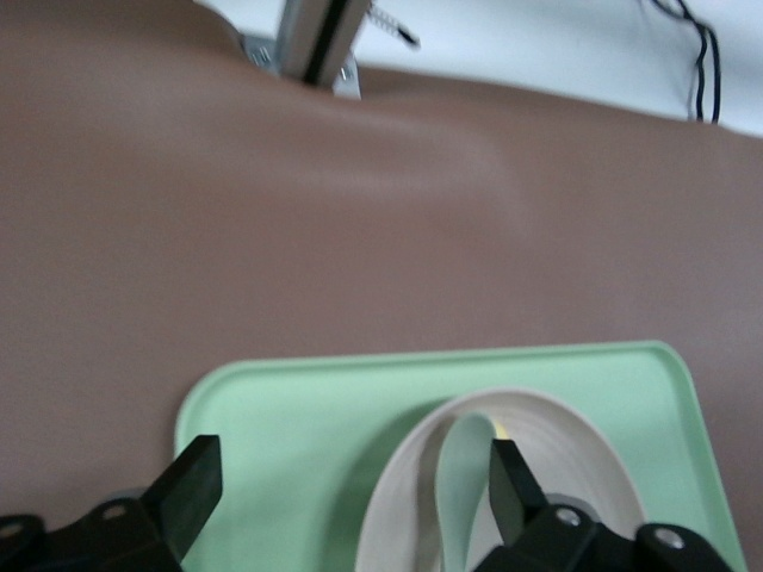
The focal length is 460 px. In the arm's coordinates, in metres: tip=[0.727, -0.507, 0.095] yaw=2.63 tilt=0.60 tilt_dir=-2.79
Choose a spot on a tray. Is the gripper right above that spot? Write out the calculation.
Tray: at (311, 428)
Where the gripper would land: (301, 465)
Error right in the picture ≈ 0.005 m
Error up in the picture ≈ 0.018 m
Picture right, in the arm's axes = (cos(yaw), sin(yaw)) = (cos(2.63), sin(2.63)) = (-0.872, 0.490)
Picture up, in the arm's axes = (-sin(yaw), cos(yaw)) = (-0.490, -0.872)
Move = error right * picture right + error up * picture up = 0.005 * (-0.872, 0.490) + 0.018 * (-0.490, -0.872) = (-0.013, -0.013) m
Target = tip + move = (0.727, -0.507) + (-0.013, -0.013) = (0.714, -0.520) m
Distance to move = sqrt((-0.013)^2 + (-0.013)^2) = 0.018 m
Lined up (within 0.02 m)? 0.018 < 0.02, so yes
